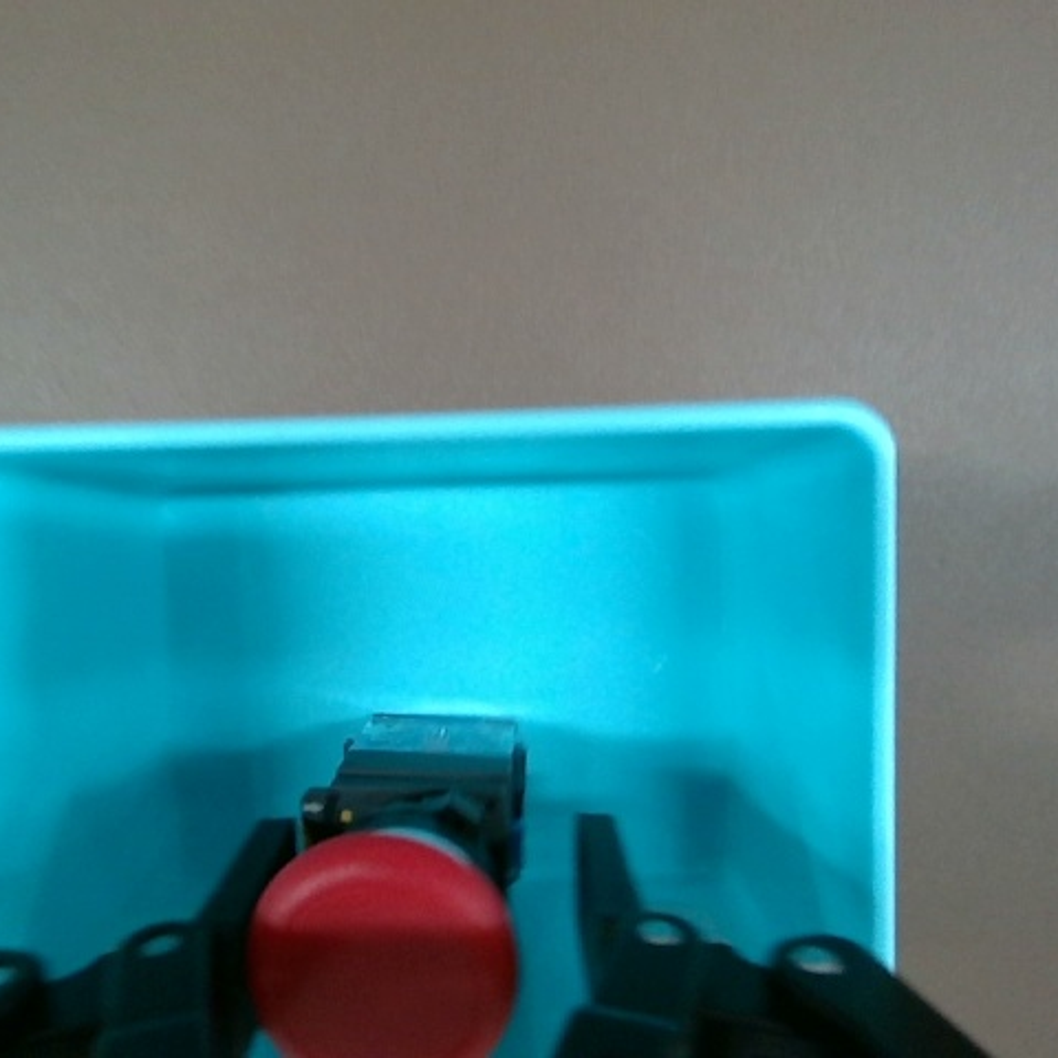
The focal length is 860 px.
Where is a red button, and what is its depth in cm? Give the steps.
Location: (384, 957)
Edges: (250, 944), (514, 944)
Size in pixels = 514 - 250 = 264 px
Real size: about 3.6 cm
Depth = focal length * real size / size in pixels = 860 * 3.6 / 264 = 11.7 cm
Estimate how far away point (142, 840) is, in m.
0.180
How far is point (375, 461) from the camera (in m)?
0.163
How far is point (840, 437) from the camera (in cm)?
12.0
